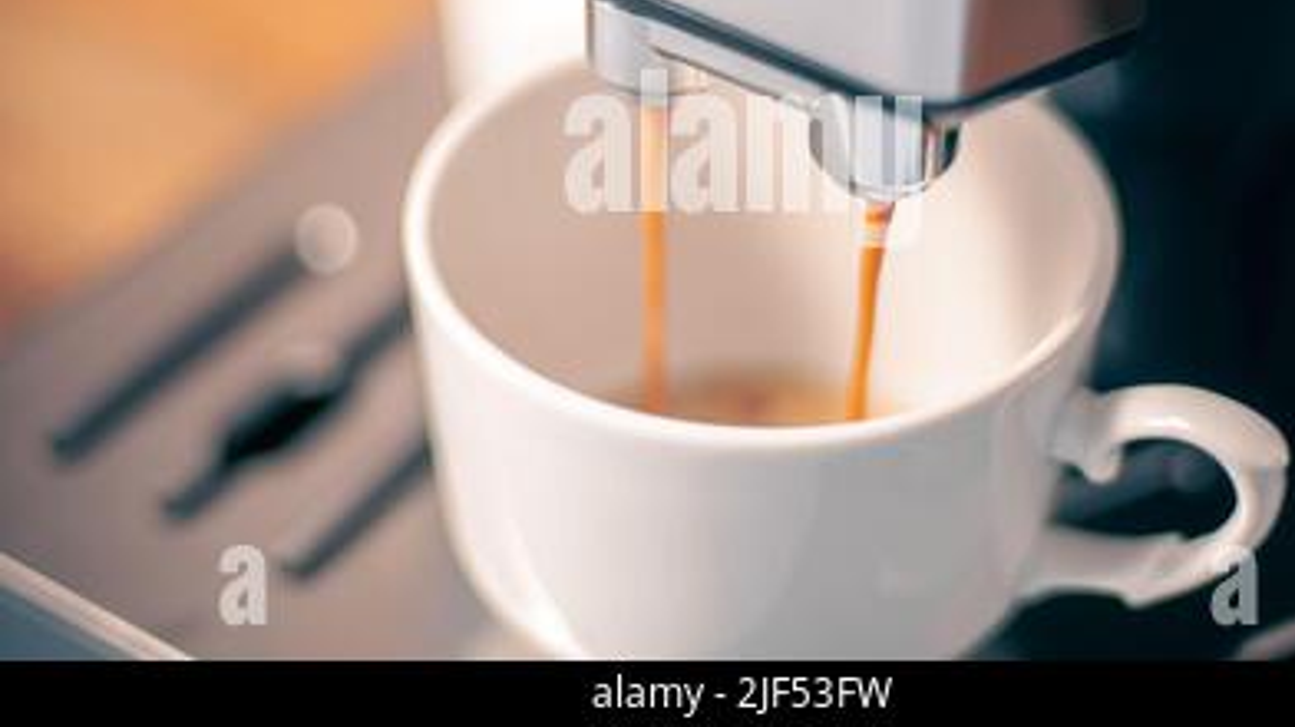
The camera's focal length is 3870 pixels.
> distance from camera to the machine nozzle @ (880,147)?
about 44.2 cm
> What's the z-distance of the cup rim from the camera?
about 46.9 cm
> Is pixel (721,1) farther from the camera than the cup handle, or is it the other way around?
the cup handle
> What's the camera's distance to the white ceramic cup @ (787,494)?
about 47.3 cm
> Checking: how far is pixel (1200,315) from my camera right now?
about 53.2 cm
